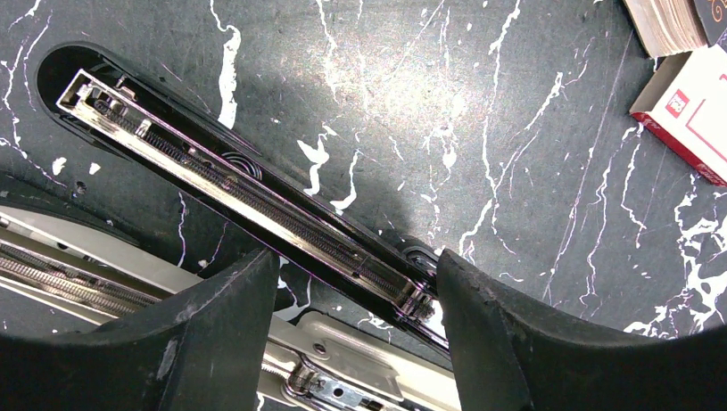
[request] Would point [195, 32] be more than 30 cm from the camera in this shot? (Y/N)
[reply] N.
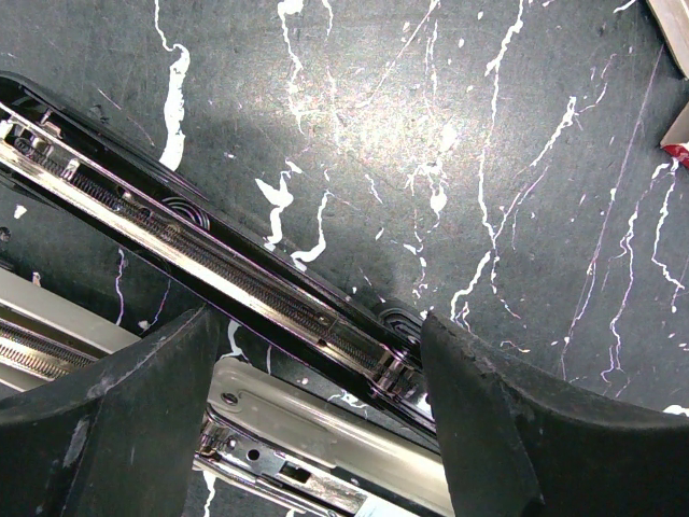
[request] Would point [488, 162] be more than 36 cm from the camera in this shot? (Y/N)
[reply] N.
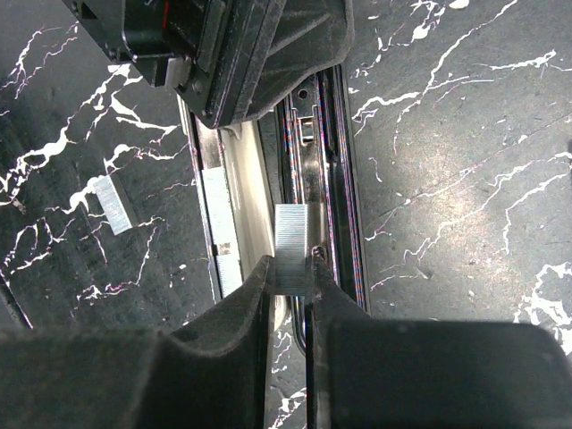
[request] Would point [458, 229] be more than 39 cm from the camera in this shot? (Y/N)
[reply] N.
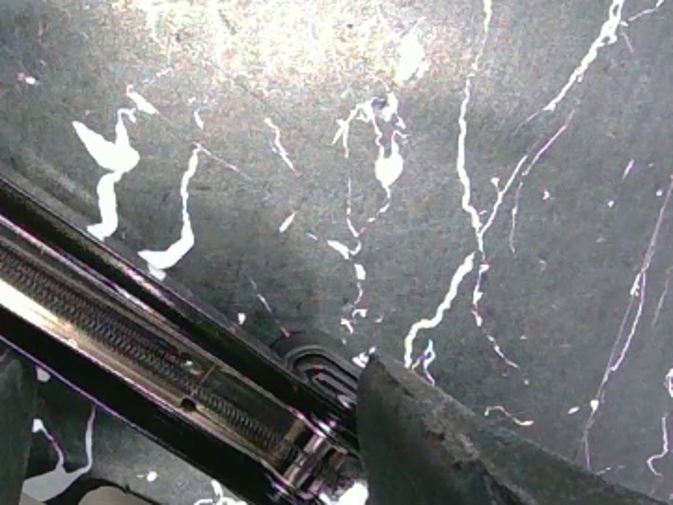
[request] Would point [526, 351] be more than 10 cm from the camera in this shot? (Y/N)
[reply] Y.
